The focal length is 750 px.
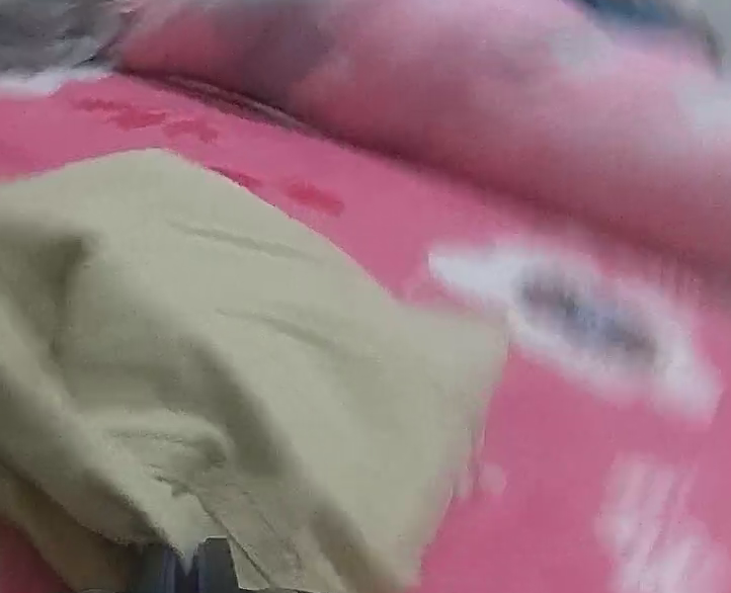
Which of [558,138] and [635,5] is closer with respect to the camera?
[558,138]

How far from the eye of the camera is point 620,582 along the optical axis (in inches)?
10.43

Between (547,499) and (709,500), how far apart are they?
0.14m

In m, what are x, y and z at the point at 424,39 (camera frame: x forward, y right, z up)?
(0.689, 0.064, 0.241)

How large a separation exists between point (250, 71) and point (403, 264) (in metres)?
0.34

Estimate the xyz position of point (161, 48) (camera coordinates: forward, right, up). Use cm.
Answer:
(73.8, -19.9, 26.1)

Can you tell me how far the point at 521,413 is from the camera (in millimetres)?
367

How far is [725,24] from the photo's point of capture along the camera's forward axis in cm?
223.8

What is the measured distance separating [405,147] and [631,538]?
1.675 ft

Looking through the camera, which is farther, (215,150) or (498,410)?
(215,150)

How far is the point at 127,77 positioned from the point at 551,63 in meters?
0.43

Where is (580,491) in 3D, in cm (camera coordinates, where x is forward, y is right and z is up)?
(31.9, 9.8, -8.2)

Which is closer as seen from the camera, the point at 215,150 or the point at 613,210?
the point at 215,150

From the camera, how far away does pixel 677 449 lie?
0.41 meters

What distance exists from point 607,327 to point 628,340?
19 millimetres

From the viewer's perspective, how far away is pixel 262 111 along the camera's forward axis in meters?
0.77

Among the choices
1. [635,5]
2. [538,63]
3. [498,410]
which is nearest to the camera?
[498,410]

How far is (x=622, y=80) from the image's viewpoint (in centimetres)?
71.6

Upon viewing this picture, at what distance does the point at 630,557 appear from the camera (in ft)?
0.94

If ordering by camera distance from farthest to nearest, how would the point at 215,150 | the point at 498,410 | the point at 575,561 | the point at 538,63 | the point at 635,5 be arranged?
the point at 635,5, the point at 538,63, the point at 215,150, the point at 498,410, the point at 575,561

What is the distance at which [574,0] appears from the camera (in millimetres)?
847

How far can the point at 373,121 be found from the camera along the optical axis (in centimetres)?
73.2

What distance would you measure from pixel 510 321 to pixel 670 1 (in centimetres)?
60.6
